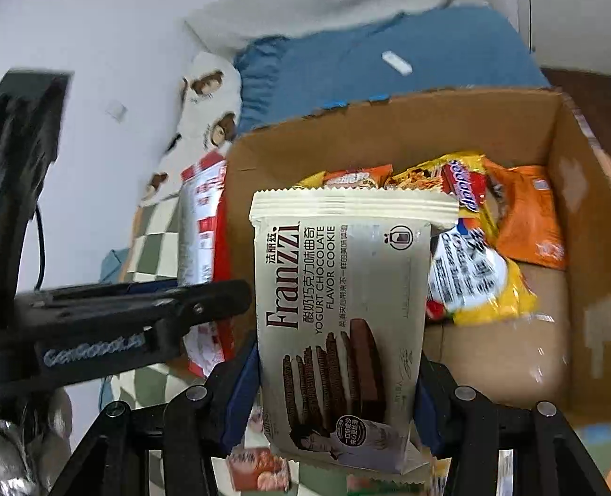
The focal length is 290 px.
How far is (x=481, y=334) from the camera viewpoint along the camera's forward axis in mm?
198

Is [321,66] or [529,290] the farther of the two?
[321,66]

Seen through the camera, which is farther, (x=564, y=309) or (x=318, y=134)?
(x=318, y=134)

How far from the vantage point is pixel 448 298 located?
0.678ft

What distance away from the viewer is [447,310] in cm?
20.8

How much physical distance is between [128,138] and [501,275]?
1240mm

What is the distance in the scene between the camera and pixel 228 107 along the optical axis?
1.069m

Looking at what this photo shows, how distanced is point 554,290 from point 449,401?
203 millimetres

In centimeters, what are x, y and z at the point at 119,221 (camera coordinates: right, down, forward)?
(-70.8, -10.7, 93.7)

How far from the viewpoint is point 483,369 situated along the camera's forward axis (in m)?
0.185

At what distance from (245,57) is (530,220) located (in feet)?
4.928

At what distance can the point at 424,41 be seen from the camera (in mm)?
827

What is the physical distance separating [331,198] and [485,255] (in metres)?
0.166

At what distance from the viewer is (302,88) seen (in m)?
0.999

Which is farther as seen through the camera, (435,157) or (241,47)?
(241,47)

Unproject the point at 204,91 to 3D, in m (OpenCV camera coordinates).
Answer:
(-0.450, -0.683, 1.086)

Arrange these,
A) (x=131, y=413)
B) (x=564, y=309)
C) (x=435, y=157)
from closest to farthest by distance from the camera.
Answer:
(x=131, y=413), (x=564, y=309), (x=435, y=157)

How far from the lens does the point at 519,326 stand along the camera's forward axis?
184 millimetres

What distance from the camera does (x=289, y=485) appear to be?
0.798 feet

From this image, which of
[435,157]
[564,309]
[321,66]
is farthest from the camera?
[321,66]

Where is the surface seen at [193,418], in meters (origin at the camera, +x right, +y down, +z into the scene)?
(-0.031, 0.045, 0.064)

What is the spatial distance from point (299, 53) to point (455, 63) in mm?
683

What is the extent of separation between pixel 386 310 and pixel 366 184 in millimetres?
215
